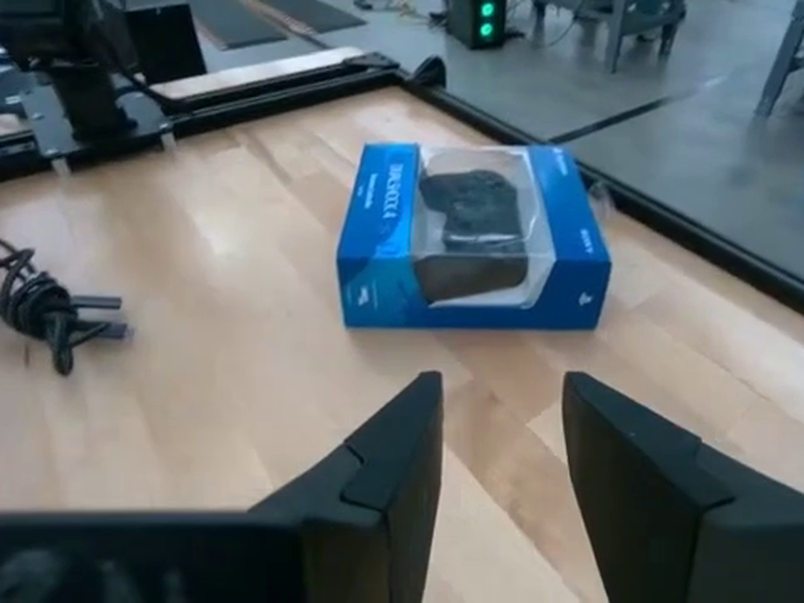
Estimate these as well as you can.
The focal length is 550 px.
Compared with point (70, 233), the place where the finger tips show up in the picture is lower.
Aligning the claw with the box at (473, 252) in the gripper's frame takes 0.1 in left and 1.9 in down.
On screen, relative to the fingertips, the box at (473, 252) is higher.
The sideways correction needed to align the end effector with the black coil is 12.1 in left.
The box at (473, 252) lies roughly 11.3 in from the fingertips.
